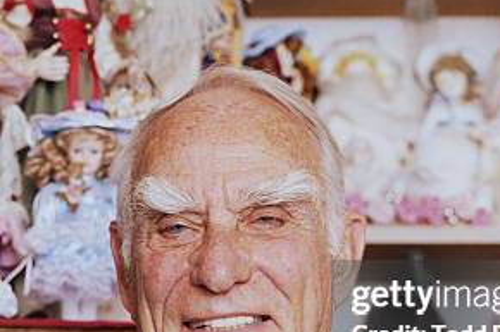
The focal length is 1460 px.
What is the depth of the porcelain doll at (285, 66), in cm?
234.4
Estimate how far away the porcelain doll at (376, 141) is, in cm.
232.4
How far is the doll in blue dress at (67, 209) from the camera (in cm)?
161.3
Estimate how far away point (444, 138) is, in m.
2.283
